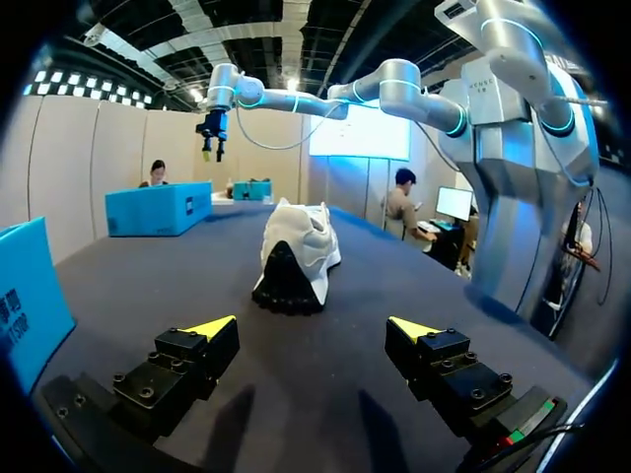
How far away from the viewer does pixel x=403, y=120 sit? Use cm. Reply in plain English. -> The z-distance from the camera to pixel x=403, y=120 is 162.2 cm.
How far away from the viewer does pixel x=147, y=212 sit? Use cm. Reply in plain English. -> The z-distance from the camera to pixel x=147, y=212 is 45.0 cm.
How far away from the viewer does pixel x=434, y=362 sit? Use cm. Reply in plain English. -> The z-distance from the camera to pixel x=434, y=362 is 6.0 cm.
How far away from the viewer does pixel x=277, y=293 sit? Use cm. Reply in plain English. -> The z-distance from the camera to pixel x=277, y=293 is 23.2 cm.
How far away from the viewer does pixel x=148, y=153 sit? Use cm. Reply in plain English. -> The z-distance from the camera to pixel x=148, y=153 is 178.7 cm.
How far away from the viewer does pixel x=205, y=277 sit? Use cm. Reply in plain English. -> The z-distance from the camera to pixel x=205, y=277 is 29.9 cm.
